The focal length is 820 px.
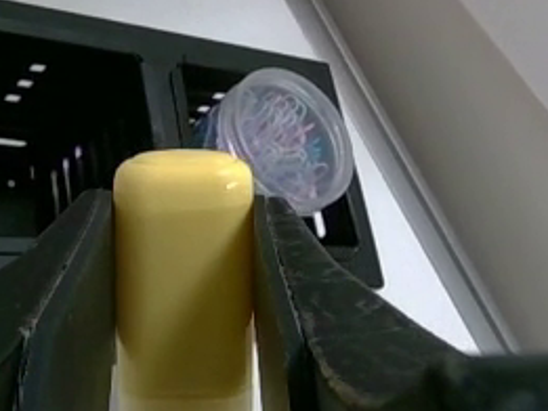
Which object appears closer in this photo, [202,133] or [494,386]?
[494,386]

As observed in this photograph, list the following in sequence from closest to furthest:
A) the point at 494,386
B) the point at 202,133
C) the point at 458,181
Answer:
the point at 494,386, the point at 202,133, the point at 458,181

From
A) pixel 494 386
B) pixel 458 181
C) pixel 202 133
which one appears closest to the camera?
pixel 494 386

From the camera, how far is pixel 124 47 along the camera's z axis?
0.310m

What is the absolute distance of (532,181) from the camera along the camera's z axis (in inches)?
22.94

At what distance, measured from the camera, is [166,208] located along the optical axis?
13.3 centimetres

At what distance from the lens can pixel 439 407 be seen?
0.132ft

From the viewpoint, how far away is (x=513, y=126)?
1.888 feet

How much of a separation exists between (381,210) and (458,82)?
0.364 feet

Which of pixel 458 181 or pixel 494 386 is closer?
pixel 494 386

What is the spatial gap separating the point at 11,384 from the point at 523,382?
0.052m

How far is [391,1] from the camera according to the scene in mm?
606

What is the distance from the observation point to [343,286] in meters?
0.100

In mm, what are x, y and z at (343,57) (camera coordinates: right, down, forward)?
(53, -114, 629)

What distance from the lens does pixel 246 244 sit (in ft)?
0.450

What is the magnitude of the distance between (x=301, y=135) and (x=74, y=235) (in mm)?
223

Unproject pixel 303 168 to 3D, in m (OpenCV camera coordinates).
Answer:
(0.011, -0.015, 0.332)

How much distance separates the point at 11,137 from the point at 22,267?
0.861 feet

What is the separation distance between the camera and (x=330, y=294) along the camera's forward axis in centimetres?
9.7

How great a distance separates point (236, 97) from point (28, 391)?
24.6 cm

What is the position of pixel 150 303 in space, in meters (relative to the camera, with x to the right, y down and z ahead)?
(-0.020, 0.016, 0.136)

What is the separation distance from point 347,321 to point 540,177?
20.46 inches

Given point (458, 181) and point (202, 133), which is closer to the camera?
point (202, 133)
